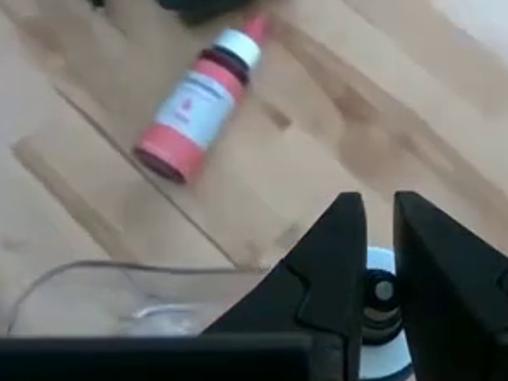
1. What's the span of the small bottle at (196, 108) along its longest direction, in centimetres?
Probably 11.3 cm.
2. Can you estimate how wide the small bottle at (196, 108) actually is, in centimetres?
It's about 3.4 cm across.
3. Work out how far the small bottle at (196, 108) is from the camera's viewpoint. [centimetres]
I'd estimate 31.9 cm.
